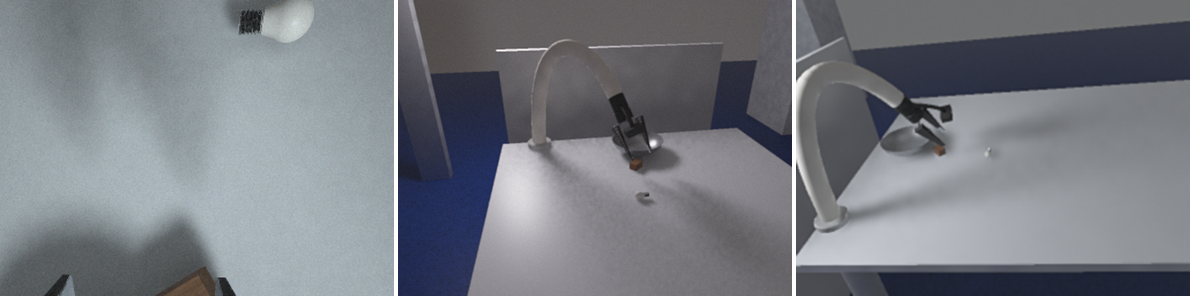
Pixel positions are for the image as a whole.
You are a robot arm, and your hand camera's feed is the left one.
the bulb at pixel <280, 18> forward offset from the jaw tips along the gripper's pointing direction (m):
0.078
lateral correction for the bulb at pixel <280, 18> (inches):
right by 2.9
